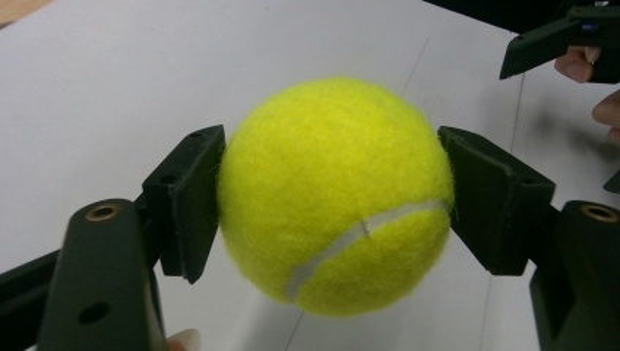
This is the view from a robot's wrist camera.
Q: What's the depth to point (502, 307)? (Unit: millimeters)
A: Roughly 178 mm
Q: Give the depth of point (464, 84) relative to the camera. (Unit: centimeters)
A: Roughly 27.9 cm
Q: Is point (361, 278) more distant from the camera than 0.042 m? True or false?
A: True
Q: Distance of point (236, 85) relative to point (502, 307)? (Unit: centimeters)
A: Roughly 22.9 cm
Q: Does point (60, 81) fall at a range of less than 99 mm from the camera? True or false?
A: False
